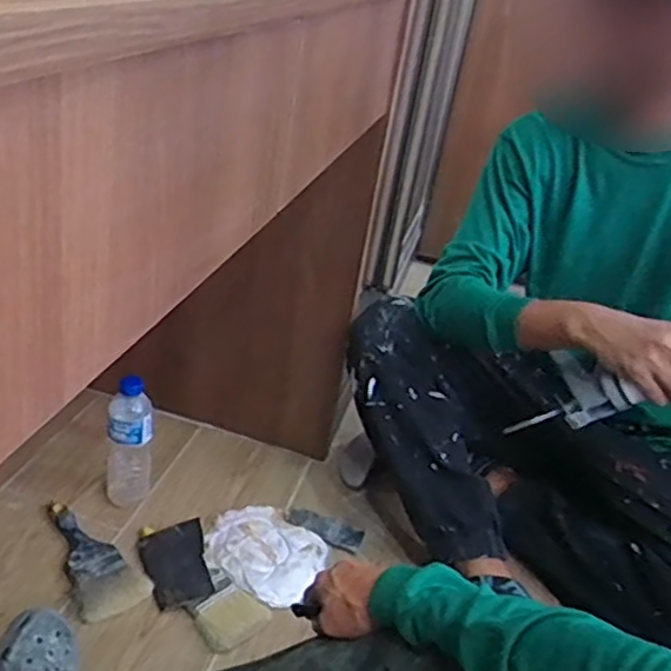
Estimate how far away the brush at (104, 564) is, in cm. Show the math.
Edge pixels: (54, 501), (101, 621)
Actual size parallel to the image plane ≈ 17.7 cm
Apparent size = √((101 − 54)² + (621 − 501)²) = 129 px
Focal length ≈ 740 px
Depth = focal length × actual size ÷ apparent size = 740 × 17.7 ÷ 129 = 101.5 cm
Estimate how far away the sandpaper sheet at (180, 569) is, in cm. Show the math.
Edge pixels: (165, 527), (191, 607)
Actual size parallel to the image plane ≈ 11.5 cm
Apparent size = √((191 − 165)² + (607 − 527)²) = 84 px
Depth = focal length × actual size ÷ apparent size = 740 × 11.5 ÷ 84 = 101.3 cm
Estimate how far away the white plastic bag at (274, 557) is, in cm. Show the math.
Edge pixels: (215, 519), (312, 583)
Actual size parallel to the image plane ≈ 16.8 cm
Apparent size = √((312 − 215)² + (583 − 519)²) = 116 px
Depth = focal length × actual size ÷ apparent size = 740 × 16.8 ÷ 116 = 107.2 cm
